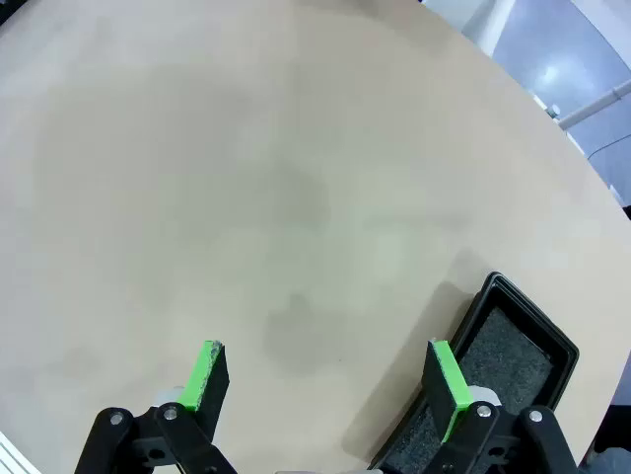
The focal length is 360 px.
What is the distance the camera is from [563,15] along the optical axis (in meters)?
1.339

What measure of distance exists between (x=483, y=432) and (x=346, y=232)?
197 millimetres

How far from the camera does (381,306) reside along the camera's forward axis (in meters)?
0.264

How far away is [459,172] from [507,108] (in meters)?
0.111

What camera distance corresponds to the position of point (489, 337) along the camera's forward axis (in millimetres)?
262

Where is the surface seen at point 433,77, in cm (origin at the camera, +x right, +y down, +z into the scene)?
(11.2, -16.1, 30.6)

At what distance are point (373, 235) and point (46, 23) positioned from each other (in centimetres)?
40.7

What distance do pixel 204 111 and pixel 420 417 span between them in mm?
290

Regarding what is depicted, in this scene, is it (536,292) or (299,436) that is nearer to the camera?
(299,436)

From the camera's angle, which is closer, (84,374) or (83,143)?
(84,374)

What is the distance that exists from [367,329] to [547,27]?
1.908 m

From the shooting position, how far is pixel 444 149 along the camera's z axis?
0.966ft

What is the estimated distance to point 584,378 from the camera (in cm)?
29.0

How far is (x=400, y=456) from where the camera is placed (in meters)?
0.233

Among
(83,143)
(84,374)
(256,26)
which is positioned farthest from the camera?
(256,26)

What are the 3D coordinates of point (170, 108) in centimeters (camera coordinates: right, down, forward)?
(-12.0, -11.0, 25.7)

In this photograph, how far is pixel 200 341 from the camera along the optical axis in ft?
0.779

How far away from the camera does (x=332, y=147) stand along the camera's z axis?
0.905ft

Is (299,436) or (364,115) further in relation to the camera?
(364,115)

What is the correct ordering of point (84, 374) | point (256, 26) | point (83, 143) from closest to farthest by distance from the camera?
point (84, 374)
point (83, 143)
point (256, 26)

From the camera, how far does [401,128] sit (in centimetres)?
29.0

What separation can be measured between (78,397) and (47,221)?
0.141 meters

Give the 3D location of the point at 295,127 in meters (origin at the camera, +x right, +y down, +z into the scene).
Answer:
(-0.018, -0.092, 0.273)
